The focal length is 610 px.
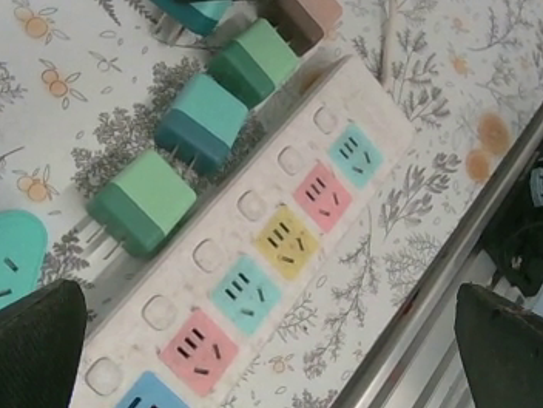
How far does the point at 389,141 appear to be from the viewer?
421mm

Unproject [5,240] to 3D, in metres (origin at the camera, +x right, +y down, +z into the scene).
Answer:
(-0.124, 0.017, 0.277)

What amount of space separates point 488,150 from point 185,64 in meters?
0.280

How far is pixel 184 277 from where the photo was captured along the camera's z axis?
0.322m

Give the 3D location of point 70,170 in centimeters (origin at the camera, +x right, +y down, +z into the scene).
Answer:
(-11.2, -1.8, 33.3)

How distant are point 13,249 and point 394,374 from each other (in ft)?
0.882

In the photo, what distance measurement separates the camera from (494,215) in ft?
1.659

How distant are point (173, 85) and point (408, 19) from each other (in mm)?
229

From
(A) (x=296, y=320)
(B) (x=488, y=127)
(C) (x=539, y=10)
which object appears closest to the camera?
(A) (x=296, y=320)

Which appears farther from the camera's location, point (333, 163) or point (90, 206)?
point (333, 163)

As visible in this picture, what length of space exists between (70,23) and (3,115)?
0.070 meters

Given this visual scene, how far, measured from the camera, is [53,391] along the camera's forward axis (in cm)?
12.6

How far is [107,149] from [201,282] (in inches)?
3.74

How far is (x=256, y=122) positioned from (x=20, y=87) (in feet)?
0.486

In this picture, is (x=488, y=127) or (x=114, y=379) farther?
(x=488, y=127)

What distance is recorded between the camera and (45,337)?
0.122 m

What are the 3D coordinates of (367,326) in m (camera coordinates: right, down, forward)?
(0.066, 0.085, 0.416)

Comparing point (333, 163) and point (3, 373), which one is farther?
point (333, 163)

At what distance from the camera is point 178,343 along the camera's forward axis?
312 mm

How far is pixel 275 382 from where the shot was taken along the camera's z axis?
1.215 feet

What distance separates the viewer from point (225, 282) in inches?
13.14

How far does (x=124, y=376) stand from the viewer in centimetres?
29.4

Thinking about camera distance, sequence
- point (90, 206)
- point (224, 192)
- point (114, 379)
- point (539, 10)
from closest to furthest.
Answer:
point (114, 379), point (90, 206), point (224, 192), point (539, 10)
